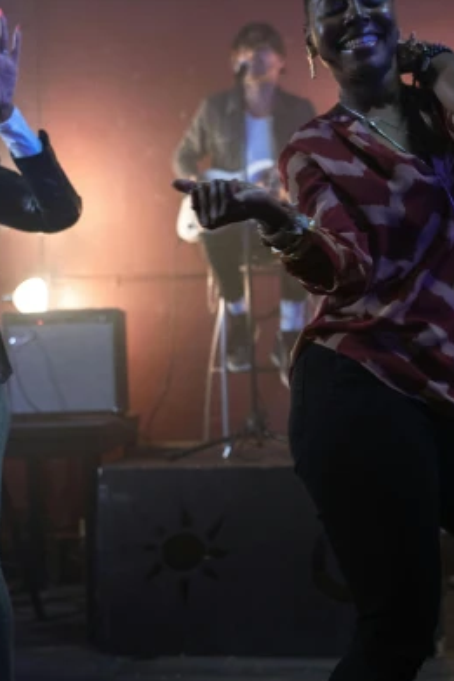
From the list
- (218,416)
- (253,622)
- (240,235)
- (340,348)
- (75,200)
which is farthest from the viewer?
(218,416)

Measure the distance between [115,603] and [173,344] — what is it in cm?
186

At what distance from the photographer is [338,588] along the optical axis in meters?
3.08

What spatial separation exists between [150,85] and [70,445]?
214 cm

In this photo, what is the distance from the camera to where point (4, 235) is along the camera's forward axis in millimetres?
4947

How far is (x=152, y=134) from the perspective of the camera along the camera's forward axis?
4850mm

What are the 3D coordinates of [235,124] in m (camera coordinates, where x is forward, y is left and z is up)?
(4.54, -0.04, 1.00)

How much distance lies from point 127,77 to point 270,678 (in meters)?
3.10

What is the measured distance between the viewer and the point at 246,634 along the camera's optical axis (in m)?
3.09

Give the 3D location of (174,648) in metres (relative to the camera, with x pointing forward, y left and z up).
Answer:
(3.11, 0.17, -0.98)

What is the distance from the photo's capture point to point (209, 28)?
4832mm

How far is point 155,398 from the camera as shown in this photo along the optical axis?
4802mm

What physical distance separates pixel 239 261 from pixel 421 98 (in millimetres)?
2599

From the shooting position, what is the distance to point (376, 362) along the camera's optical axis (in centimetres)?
141

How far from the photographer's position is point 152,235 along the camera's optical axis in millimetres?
4840

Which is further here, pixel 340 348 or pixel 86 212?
pixel 86 212

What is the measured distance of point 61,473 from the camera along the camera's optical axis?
4705 millimetres

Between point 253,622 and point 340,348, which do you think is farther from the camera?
point 253,622

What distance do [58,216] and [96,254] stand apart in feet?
8.85

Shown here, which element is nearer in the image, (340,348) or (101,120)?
(340,348)

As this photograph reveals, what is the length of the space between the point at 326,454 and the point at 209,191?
1.42ft

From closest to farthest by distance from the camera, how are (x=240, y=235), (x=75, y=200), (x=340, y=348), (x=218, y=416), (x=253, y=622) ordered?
(x=340, y=348) < (x=75, y=200) < (x=253, y=622) < (x=240, y=235) < (x=218, y=416)

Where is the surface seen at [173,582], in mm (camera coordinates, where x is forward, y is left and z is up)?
(3111, 172, -771)
